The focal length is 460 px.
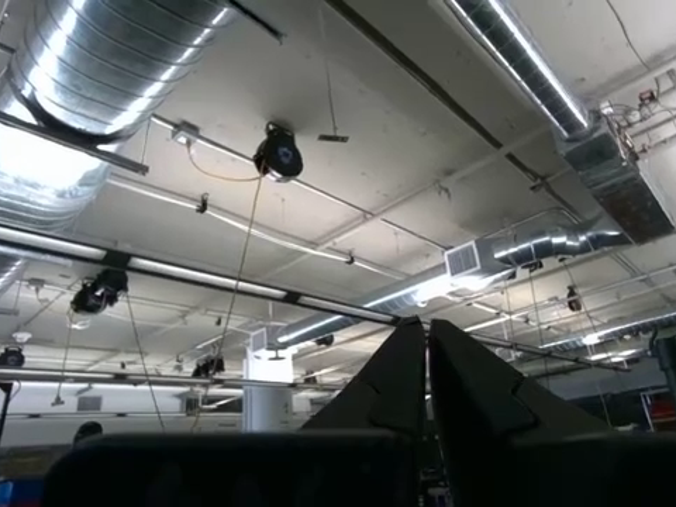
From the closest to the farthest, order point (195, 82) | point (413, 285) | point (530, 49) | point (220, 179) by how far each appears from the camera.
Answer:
point (530, 49) → point (195, 82) → point (220, 179) → point (413, 285)

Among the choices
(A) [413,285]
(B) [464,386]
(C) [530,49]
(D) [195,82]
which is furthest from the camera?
(A) [413,285]

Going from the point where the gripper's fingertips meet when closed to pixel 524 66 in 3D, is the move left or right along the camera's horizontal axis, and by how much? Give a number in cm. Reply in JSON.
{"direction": "right", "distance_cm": 54.1}

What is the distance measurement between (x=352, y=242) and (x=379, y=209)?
32.9cm

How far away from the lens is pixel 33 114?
4.537 ft

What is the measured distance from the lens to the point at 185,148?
1.89 m

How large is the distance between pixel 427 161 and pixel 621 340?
9.126 ft

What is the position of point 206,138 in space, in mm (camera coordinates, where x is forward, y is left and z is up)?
(1805, 496, 438)

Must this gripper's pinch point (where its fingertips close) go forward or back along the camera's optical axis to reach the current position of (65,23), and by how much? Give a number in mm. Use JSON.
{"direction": "forward", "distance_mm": 1049}

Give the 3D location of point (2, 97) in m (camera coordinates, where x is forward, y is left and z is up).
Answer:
(1.397, 0.949, 0.442)

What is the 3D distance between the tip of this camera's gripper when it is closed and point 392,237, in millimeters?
2427

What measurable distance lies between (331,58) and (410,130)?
1.534 ft

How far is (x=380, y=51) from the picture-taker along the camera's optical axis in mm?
1514

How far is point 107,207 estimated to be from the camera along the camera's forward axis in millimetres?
2194

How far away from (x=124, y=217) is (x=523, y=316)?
112.65 inches

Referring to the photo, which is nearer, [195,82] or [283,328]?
[195,82]

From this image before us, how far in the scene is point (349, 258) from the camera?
8.760 feet

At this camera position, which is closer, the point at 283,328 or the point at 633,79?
the point at 633,79

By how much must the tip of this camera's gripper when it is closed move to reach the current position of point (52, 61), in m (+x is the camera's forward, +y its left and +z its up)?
(1.133, 0.745, 0.511)

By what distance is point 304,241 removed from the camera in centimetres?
253.7

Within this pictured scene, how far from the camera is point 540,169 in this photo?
6.894ft

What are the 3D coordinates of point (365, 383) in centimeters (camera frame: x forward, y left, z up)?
(7.2, -0.4, -2.1)

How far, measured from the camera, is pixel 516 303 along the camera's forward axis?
3.40 metres

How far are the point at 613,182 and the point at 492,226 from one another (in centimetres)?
77.4

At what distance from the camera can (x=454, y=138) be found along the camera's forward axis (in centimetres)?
189.3

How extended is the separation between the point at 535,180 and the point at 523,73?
3.084ft
